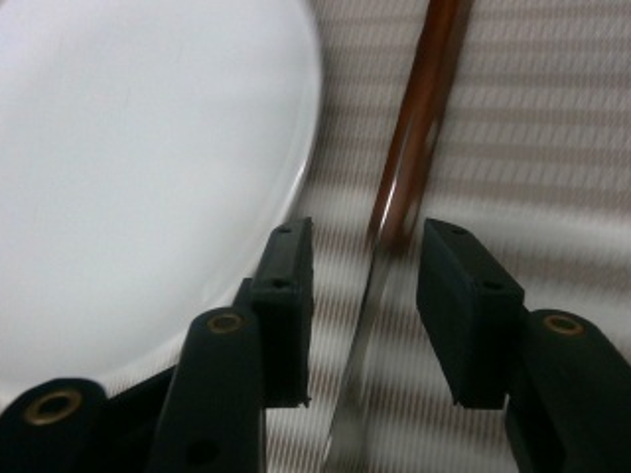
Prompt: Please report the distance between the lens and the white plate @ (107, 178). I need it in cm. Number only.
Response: 17.6

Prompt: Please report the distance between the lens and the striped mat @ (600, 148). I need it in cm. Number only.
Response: 12.1

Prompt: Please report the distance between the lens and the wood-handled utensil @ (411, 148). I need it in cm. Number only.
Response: 13.7

